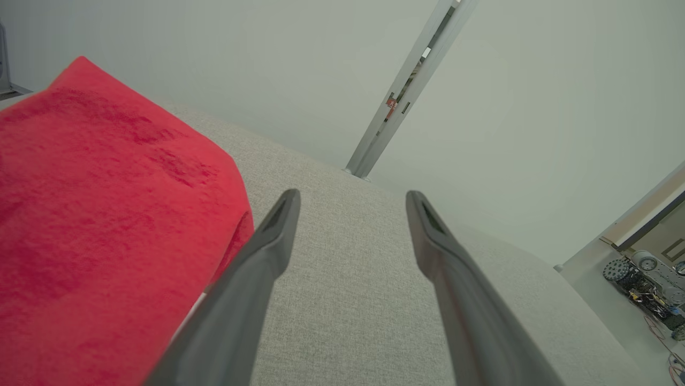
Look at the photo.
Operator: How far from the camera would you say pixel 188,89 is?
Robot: Approximately 69.2 centimetres
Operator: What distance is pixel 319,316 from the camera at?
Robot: Approximately 23.4 centimetres
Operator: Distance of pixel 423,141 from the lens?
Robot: Approximately 78.8 centimetres
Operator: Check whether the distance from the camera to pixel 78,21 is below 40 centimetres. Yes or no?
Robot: No
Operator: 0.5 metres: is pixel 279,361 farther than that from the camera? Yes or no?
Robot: No
